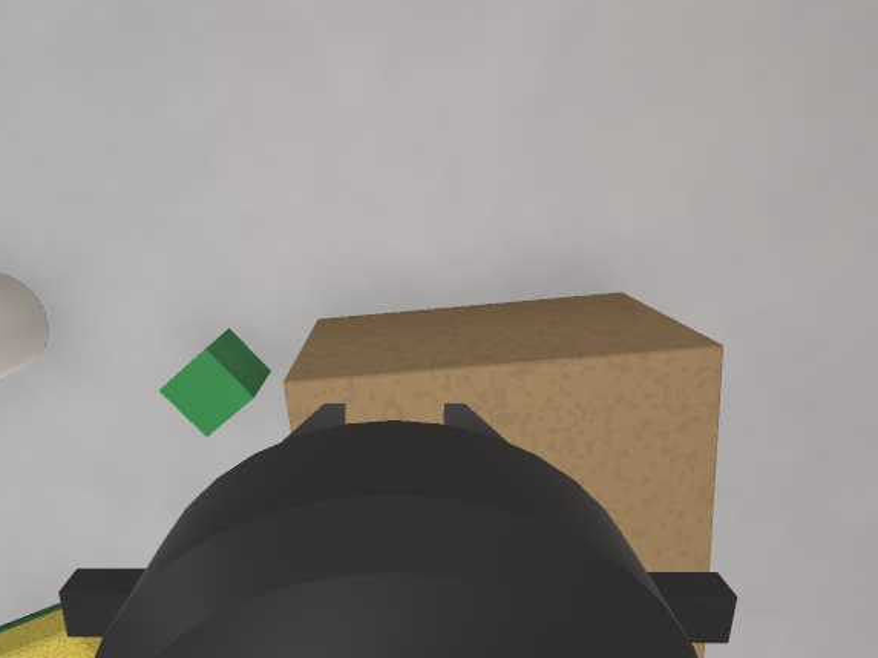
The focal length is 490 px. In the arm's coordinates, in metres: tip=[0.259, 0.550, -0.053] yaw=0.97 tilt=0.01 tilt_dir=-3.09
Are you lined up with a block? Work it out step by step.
Block: at (216, 382)
Spot straight below the gripper: (395, 377)
Offset right in the picture ≈ -0.084 m
Offset up in the picture ≈ -0.024 m
Picture right, in the arm's axes = (cos(yaw), sin(yaw)) = (cos(0.97), sin(0.97)) = (0.565, 0.825)
Picture up, in the arm's axes = (-sin(yaw), cos(yaw)) = (-0.825, 0.565)
Move = offset right × picture right + offset up × picture up = -0.084 × (0.565, 0.825) + (-0.024) × (-0.825, 0.565) = (-0.028, -0.083) m
Goal = tip + move = (0.259, 0.550) + (-0.028, -0.083) = (0.231, 0.467) m
Distance to move = √((-0.028)² + (-0.083)²) = 0.088 m
Lined up (within 0.02 m)? 0.088 ≥ 0.02, so no
